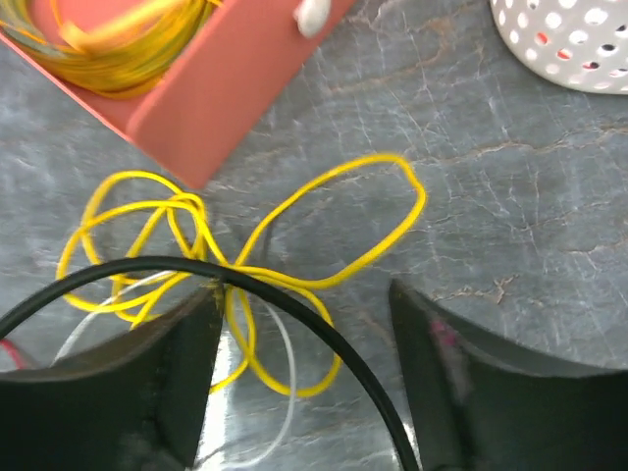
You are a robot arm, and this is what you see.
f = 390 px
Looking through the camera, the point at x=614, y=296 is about 169 mm away.
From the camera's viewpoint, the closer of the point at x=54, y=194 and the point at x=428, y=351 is the point at x=428, y=351.
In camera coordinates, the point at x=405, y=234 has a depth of 179 mm.
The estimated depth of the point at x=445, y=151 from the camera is 185 mm.
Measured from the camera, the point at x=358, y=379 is 168 mm away.
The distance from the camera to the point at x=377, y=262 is 177 mm.
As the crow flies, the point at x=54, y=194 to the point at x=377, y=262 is 165 mm.
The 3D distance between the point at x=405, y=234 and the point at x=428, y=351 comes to 88 mm.
